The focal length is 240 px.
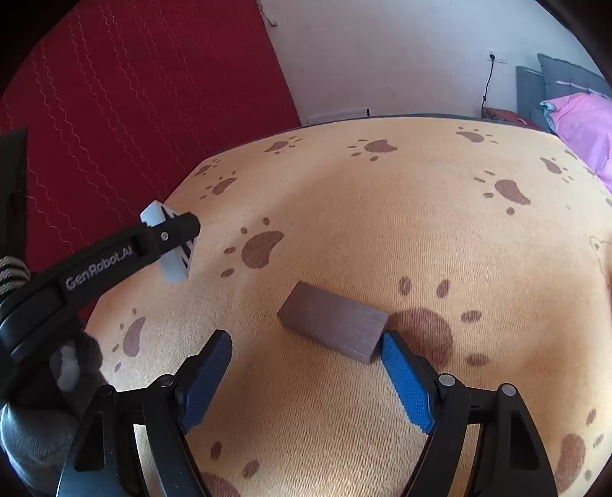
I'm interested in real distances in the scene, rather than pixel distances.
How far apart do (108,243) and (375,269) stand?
0.146m

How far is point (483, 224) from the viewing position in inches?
5.65

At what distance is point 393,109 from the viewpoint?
1.147 meters

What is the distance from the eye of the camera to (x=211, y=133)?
0.518 metres

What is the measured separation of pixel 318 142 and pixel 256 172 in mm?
102

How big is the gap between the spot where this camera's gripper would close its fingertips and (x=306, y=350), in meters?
0.010

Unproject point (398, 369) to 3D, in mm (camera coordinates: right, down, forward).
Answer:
(39, 43, 90)

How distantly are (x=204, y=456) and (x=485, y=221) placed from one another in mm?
257

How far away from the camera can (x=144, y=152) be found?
0.329 m

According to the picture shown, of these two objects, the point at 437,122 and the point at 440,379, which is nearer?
the point at 440,379

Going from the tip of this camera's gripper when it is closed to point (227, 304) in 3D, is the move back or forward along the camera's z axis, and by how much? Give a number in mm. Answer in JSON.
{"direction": "forward", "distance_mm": 39}

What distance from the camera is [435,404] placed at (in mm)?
62

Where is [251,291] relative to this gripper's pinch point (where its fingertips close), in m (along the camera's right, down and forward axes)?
(-0.042, -0.021, 0.040)

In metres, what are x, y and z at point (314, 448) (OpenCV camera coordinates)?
(0.003, 0.090, 0.094)

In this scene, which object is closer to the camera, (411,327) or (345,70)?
(411,327)

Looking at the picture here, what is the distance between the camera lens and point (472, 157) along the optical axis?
0.649 feet

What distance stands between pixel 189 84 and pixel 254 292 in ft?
2.017

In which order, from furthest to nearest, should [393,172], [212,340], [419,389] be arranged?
[393,172]
[212,340]
[419,389]

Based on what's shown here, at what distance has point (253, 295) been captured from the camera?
6.54 inches

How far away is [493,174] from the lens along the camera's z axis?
0.173 metres

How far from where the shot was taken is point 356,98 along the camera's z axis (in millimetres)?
1148

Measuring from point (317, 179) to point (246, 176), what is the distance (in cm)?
12.1

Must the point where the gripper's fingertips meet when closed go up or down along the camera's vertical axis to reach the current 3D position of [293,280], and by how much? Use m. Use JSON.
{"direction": "up", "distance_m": 0.029}

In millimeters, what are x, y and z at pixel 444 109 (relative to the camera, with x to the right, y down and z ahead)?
(847, -997, 1026)

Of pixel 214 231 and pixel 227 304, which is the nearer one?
pixel 227 304

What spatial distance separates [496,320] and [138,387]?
10.31 inches

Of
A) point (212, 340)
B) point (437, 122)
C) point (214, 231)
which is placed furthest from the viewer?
point (437, 122)
